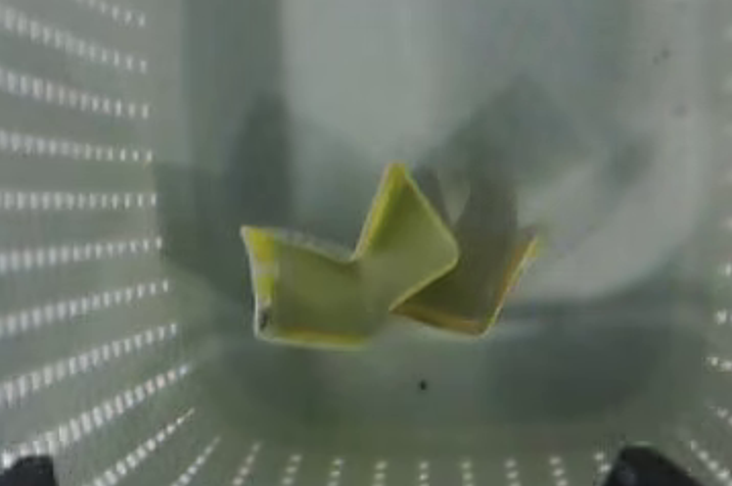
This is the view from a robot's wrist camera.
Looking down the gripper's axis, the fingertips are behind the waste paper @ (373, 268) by 8.7cm.
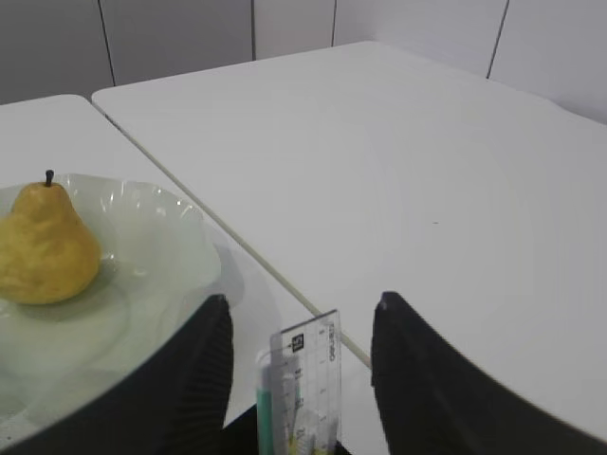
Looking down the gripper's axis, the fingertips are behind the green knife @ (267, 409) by 1.3cm.
